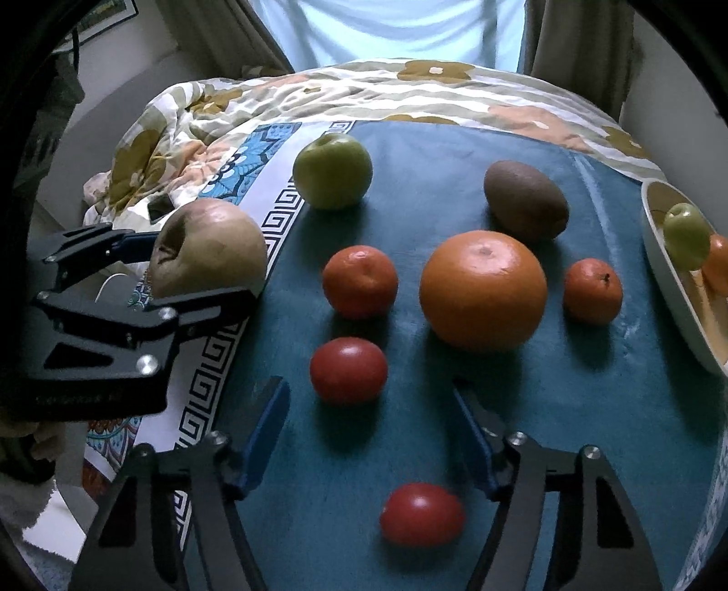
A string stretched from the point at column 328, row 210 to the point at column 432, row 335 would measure 112 mm.
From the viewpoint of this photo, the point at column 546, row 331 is 126 mm away.
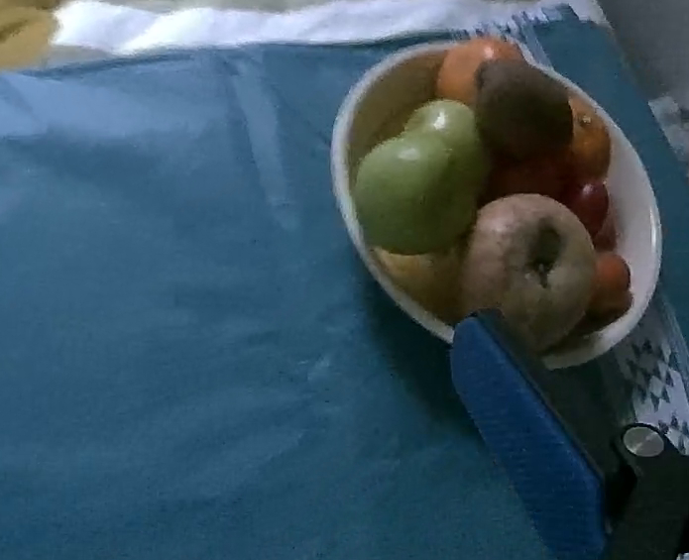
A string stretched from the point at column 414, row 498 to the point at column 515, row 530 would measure 55 mm.
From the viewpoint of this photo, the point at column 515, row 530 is 268 mm away.
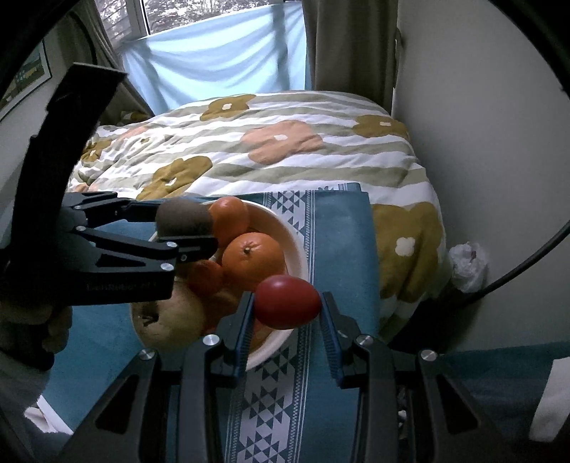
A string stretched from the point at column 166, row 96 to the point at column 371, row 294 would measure 1759 mm.
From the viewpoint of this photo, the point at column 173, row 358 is 69 mm away.
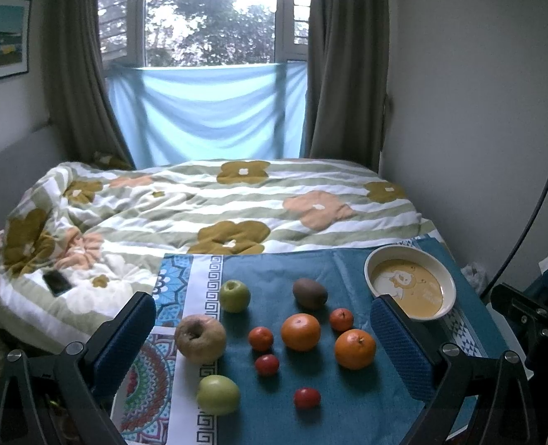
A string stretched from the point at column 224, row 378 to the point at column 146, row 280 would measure 514 mm.
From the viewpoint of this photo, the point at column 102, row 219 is 908 mm away.
